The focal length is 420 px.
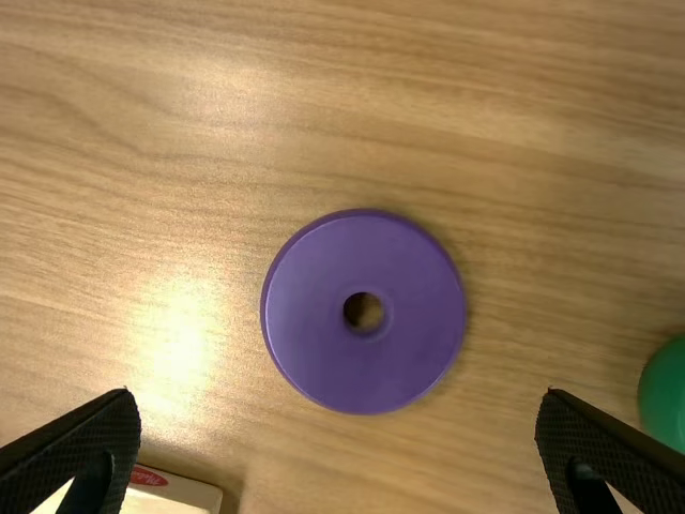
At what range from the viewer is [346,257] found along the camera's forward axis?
0.487 feet

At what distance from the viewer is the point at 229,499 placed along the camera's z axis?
0.17m

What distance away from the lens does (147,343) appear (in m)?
0.17

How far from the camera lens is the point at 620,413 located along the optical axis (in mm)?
163

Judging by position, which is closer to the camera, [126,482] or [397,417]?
[126,482]

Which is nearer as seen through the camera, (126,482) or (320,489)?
(126,482)

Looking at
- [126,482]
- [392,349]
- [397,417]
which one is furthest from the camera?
[397,417]

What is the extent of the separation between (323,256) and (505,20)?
118mm

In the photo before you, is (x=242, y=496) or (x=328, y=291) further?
(x=242, y=496)

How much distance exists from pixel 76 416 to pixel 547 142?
0.17 meters

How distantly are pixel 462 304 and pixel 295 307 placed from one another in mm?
60

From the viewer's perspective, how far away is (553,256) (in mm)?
163

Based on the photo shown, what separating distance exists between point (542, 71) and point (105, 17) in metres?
0.18

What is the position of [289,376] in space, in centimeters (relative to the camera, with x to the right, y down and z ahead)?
(-1.7, 4.3, 15.2)

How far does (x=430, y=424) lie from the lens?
0.551 feet

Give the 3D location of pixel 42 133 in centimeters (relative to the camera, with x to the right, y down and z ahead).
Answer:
(-12.6, -5.4, 17.6)

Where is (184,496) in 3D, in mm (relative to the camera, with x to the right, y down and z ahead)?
(-59, 93, 160)

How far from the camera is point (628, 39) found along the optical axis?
0.16 metres

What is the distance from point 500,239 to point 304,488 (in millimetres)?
130

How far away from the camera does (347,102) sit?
0.17 metres

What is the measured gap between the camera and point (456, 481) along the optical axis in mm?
168

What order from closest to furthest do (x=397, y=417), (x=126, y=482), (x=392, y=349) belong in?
(x=126, y=482) → (x=392, y=349) → (x=397, y=417)

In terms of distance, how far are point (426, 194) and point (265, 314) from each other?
78 mm
